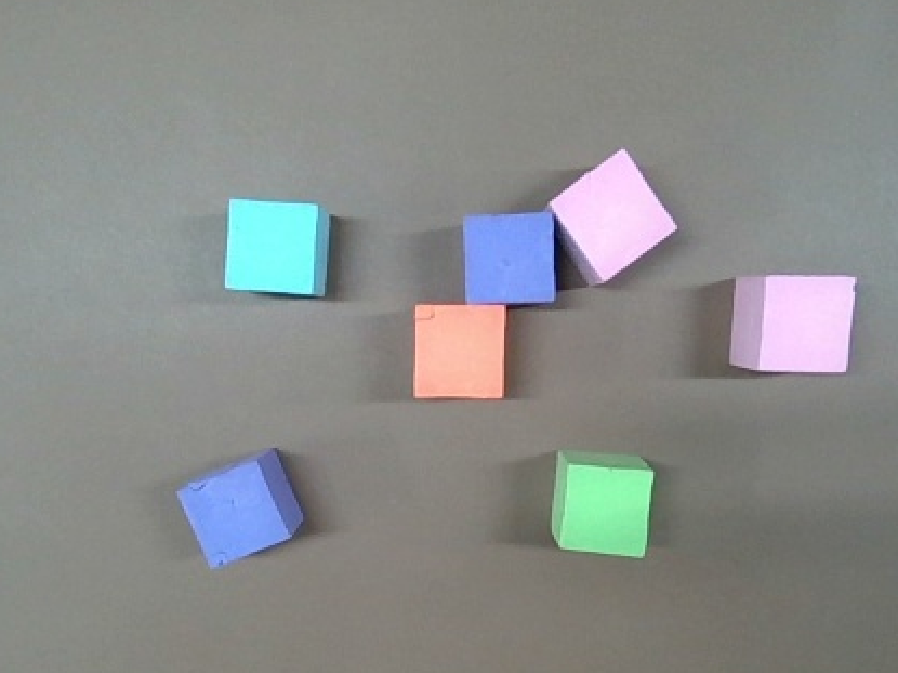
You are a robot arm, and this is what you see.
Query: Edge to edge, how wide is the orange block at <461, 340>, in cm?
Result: The orange block at <461, 340>: about 5.9 centimeters.
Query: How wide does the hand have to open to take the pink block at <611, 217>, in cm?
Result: Roughly 6.5 centimeters.
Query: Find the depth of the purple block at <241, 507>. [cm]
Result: Depth: 57.9 centimeters.
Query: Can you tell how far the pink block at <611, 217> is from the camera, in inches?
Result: Somewhere near 21.5 inches.
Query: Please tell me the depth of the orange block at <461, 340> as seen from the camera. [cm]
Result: The orange block at <461, 340> sits about 56.0 centimeters away.
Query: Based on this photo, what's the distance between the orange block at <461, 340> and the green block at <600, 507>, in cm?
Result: Around 14.7 centimeters, point to point.
